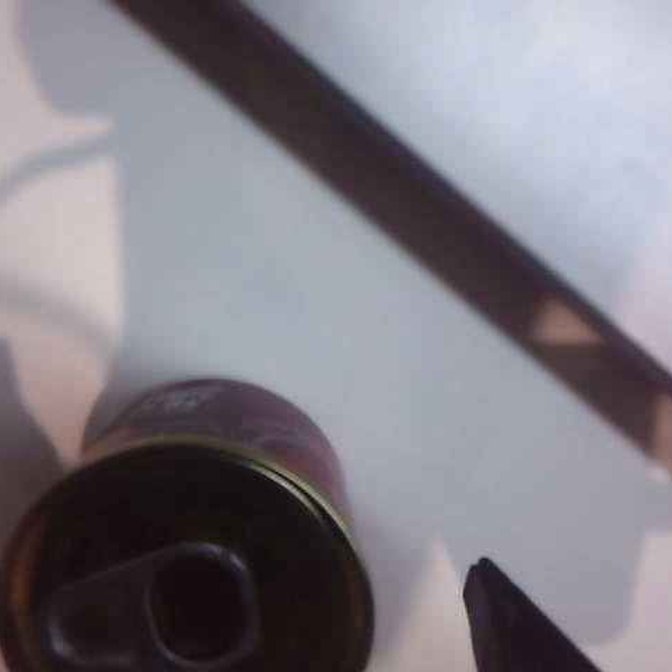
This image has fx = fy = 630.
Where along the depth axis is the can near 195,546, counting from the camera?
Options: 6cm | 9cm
9cm
